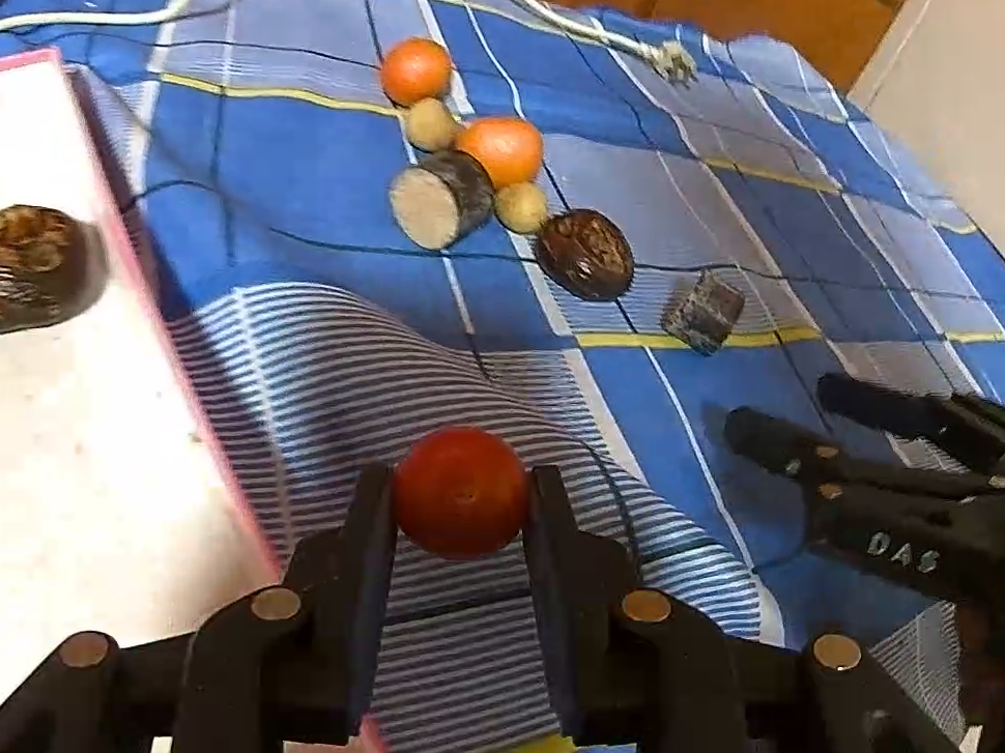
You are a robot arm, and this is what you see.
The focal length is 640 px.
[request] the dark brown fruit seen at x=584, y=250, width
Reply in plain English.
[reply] It's about 1.7 inches across.
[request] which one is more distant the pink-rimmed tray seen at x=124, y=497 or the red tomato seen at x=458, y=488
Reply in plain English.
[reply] I'd go with the pink-rimmed tray.
